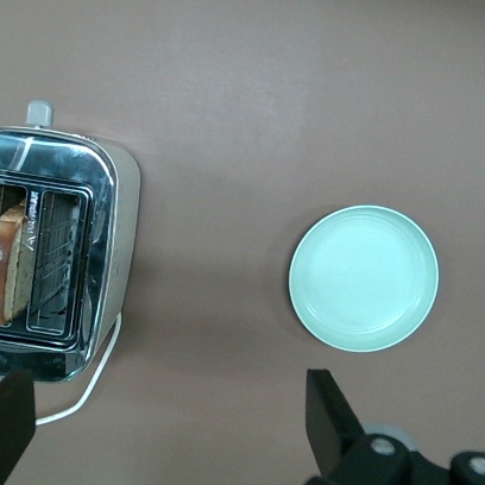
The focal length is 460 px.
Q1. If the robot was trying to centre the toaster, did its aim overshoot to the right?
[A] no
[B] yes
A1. B

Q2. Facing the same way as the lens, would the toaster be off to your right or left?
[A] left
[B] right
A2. A

